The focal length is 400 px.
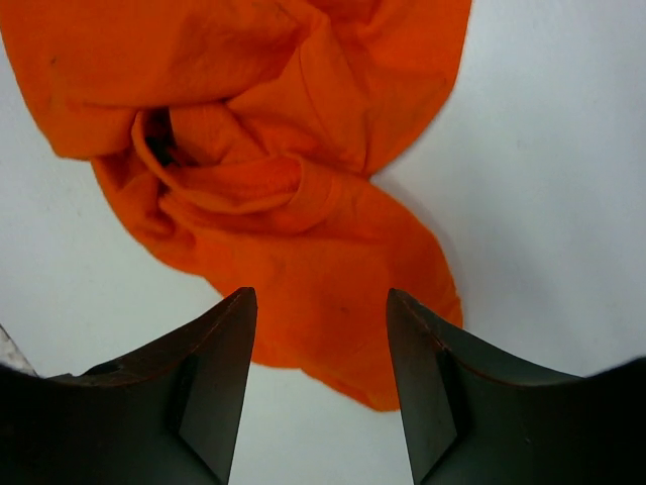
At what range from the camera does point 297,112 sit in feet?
0.64

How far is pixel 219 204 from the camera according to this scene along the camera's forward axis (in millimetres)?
211

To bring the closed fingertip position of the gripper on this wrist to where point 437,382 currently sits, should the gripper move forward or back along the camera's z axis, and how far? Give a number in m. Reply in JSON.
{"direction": "back", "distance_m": 0.068}

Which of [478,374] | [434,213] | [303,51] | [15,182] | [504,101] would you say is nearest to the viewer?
[478,374]

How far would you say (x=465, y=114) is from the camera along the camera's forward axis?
0.21m

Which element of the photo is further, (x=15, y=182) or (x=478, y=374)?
(x=15, y=182)

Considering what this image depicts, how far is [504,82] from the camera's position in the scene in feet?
0.67

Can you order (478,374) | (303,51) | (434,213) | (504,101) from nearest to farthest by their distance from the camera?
1. (478,374)
2. (303,51)
3. (504,101)
4. (434,213)

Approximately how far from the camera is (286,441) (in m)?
0.31

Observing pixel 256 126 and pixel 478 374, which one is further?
pixel 256 126

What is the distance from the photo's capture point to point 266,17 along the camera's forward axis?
0.18 m

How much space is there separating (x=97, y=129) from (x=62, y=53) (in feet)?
0.14

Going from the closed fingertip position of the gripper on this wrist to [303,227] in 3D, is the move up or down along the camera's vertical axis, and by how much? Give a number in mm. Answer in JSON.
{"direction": "up", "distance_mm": 28}

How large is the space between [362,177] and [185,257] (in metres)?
0.12

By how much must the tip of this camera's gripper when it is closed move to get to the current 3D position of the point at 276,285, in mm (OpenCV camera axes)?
(-25, 4, 77)

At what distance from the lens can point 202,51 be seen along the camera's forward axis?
7.33 inches

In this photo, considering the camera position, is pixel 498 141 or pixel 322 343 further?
pixel 322 343

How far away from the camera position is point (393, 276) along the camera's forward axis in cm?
22.5

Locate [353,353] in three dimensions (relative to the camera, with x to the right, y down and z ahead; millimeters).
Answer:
(20, 67, 236)

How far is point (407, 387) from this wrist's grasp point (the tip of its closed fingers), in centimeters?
5.0

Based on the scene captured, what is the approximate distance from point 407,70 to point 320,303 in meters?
0.14

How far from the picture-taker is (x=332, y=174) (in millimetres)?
205

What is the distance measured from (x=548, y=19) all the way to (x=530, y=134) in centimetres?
5.4

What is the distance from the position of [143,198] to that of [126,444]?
18.2cm

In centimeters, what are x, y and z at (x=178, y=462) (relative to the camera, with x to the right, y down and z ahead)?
(-2.6, 4.1, 7.3)

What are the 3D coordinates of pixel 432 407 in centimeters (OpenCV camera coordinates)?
(2.4, 3.6, 8.5)

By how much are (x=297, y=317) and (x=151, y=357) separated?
6.06 inches
